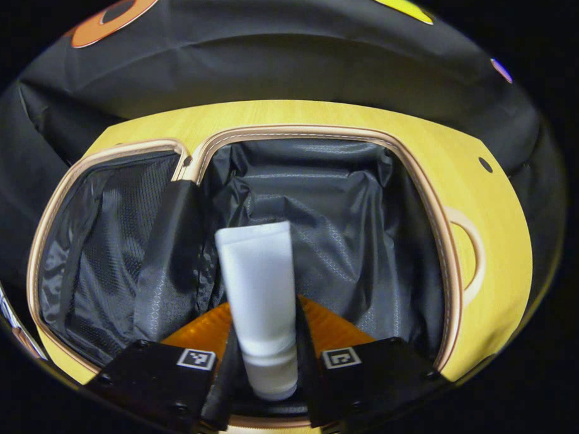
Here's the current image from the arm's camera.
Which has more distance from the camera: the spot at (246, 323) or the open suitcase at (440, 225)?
the open suitcase at (440, 225)
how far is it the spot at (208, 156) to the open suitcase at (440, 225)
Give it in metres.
roughly 0.220 m
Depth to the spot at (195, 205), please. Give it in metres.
roughly 0.148 m
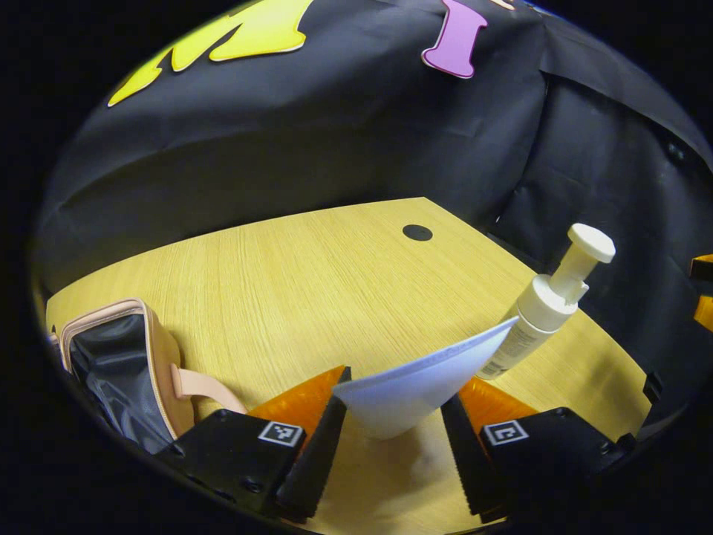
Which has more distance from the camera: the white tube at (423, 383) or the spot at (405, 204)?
the spot at (405, 204)
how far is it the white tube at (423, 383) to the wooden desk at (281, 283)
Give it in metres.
roughly 0.235 m
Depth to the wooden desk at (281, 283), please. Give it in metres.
roughly 0.278 m
